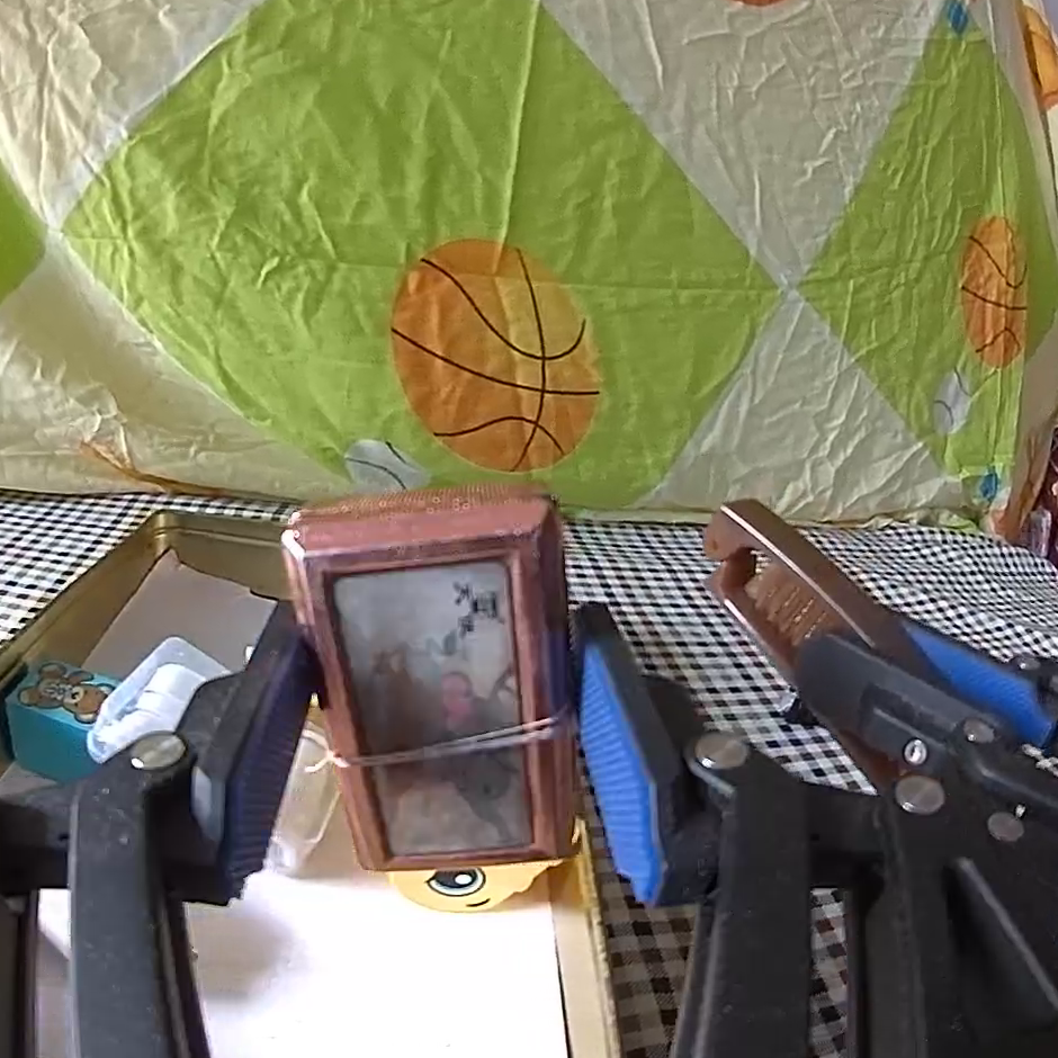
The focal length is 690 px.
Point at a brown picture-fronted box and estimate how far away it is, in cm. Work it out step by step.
Location: (431, 599)
Edge pixels: (326, 688), (569, 668)
Span in pixels = √((569 - 326)² + (688 - 668)²) = 244 px
Physical span ≈ 3.9 cm
Depth = focal length · physical span / span in pixels = 690 · 3.9 / 244 = 11.0 cm
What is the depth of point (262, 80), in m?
0.389
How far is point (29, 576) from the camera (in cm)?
34.9
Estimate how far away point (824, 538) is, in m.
0.537
